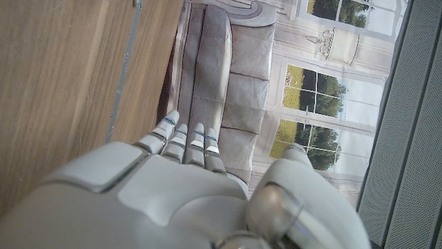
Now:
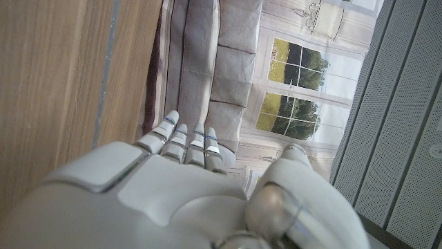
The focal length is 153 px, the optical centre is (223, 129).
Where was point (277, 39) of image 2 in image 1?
[290, 65]
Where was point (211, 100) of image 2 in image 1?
[222, 127]
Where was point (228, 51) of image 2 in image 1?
[240, 78]
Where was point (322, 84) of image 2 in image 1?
[340, 110]
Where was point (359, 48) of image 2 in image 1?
[378, 73]
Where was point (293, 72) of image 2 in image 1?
[309, 99]
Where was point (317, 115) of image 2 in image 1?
[337, 144]
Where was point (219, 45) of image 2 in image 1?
[231, 72]
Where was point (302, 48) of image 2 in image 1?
[317, 74]
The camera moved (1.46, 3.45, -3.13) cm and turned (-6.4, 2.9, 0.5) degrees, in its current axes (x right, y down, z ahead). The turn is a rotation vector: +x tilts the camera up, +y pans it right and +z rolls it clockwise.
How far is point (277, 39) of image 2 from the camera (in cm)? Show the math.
Match in image 1: (290, 65)
Lens distortion: small, but non-square pixels can throw off triangulation
Depth ≈ 59.4 cm
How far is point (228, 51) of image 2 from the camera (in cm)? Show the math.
Match in image 1: (240, 78)
Lens distortion: small, but non-square pixels can throw off triangulation
Depth ≈ 56.1 cm
